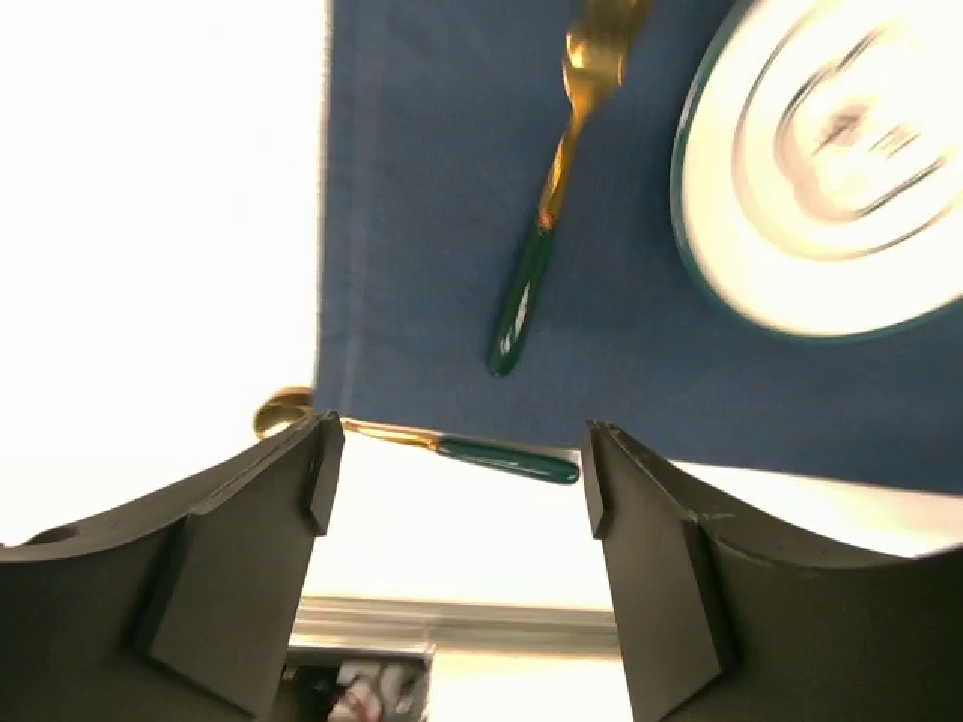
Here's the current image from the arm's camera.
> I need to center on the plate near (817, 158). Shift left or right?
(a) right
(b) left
a
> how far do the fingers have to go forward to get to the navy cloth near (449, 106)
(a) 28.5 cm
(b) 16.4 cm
b
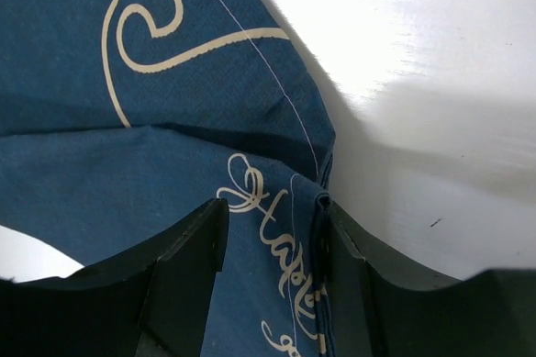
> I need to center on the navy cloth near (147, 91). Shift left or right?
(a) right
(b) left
b
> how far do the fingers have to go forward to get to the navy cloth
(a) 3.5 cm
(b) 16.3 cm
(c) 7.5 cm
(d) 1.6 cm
c
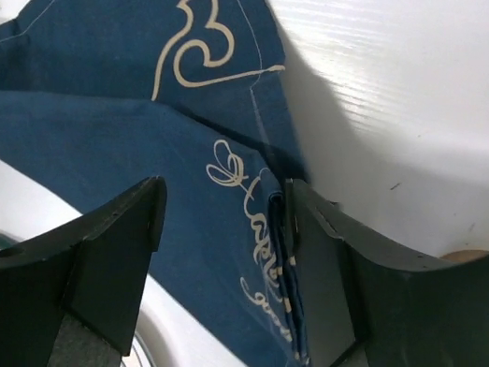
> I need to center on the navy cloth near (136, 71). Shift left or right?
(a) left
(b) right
a
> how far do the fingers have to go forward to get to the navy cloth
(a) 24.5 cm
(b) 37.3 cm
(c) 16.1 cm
c
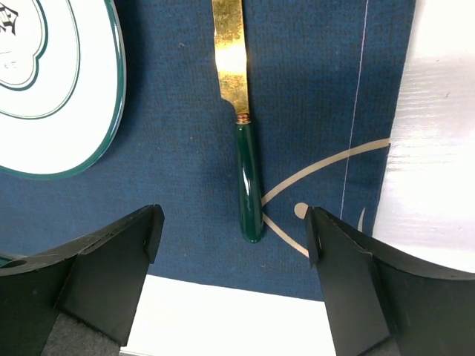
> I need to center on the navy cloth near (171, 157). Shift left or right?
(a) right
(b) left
b
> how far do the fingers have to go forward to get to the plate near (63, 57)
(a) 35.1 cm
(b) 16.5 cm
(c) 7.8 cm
c
